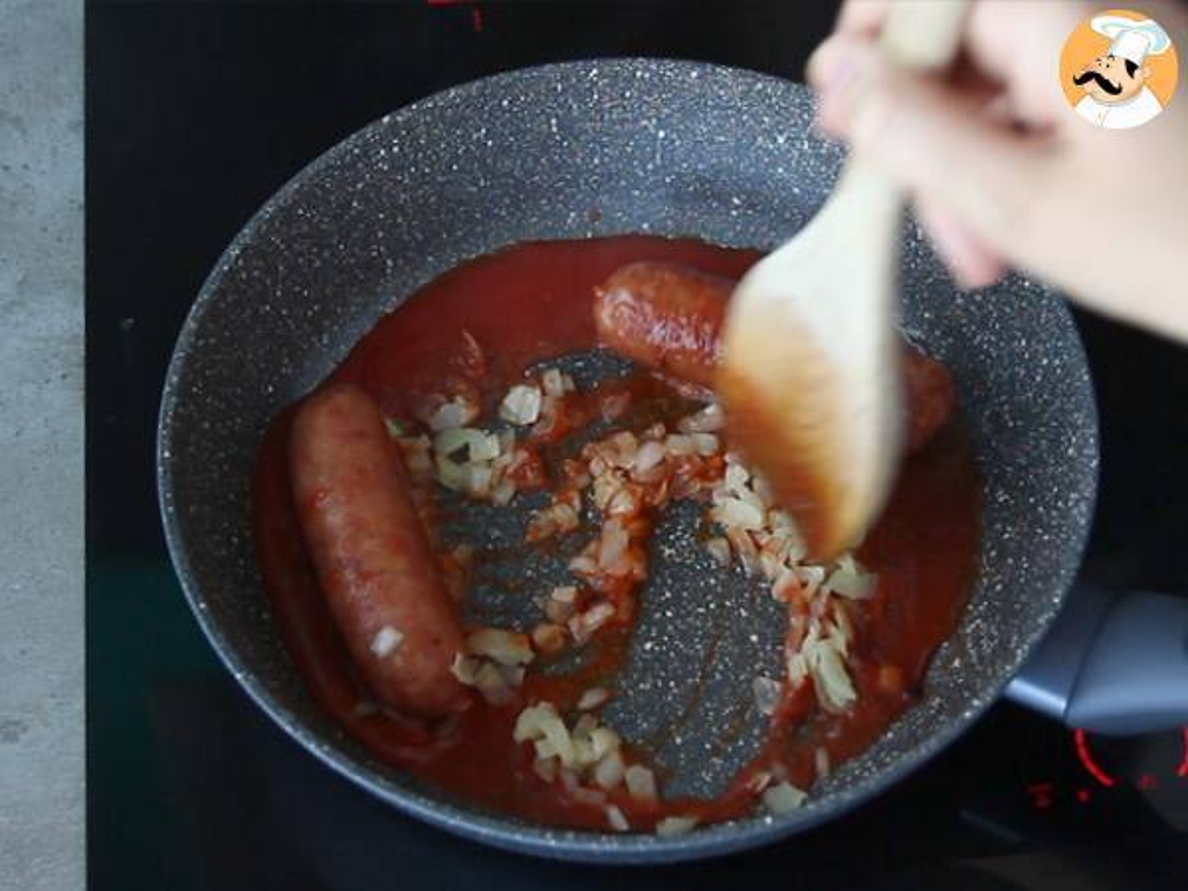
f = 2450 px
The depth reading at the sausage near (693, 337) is 73.3cm.
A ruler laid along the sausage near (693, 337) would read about 11.2cm.
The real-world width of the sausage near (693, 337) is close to 3.4cm.
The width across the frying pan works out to 27.7cm.
